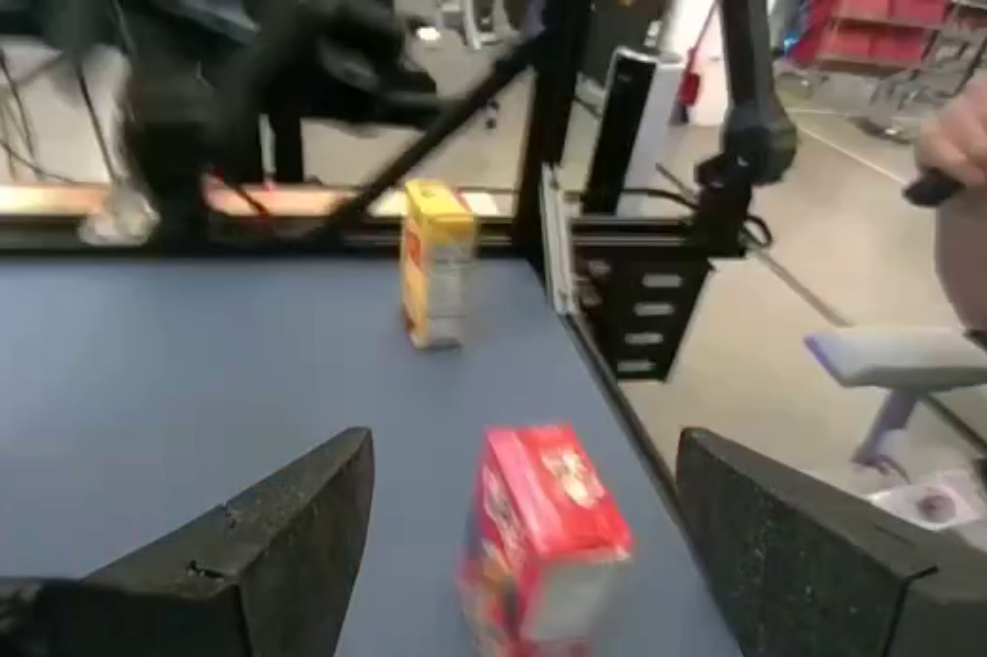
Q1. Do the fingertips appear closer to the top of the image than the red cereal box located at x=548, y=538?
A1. Yes.

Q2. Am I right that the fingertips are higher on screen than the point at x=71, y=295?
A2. No.

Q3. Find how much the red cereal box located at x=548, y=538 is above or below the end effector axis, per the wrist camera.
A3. It's 0.097 m down.

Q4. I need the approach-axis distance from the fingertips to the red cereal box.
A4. 0.103 m.

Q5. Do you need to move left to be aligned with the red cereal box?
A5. No.

